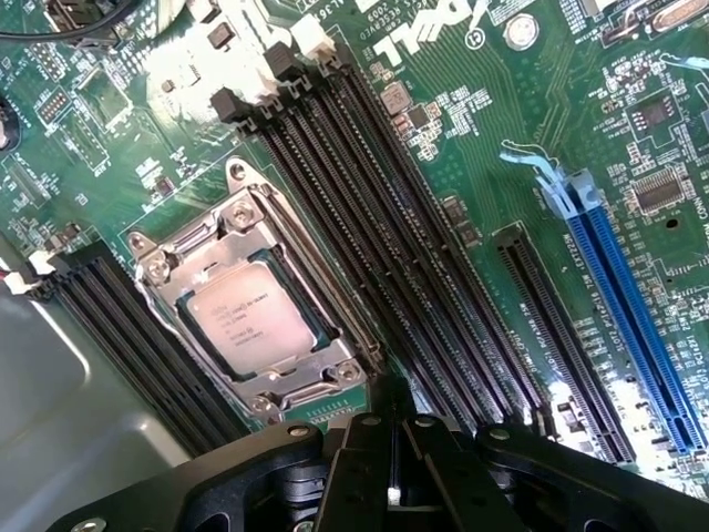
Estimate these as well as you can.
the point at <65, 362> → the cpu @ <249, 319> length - 99 mm
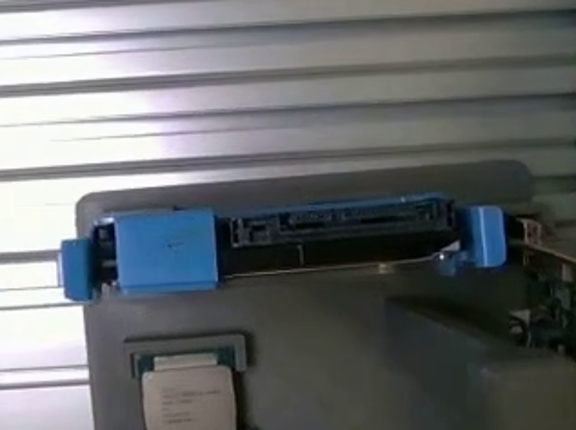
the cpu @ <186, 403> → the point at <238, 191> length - 100 mm
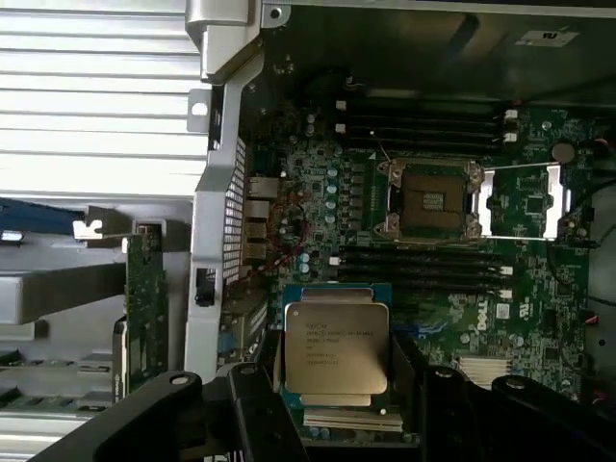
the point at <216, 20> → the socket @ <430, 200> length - 231 mm
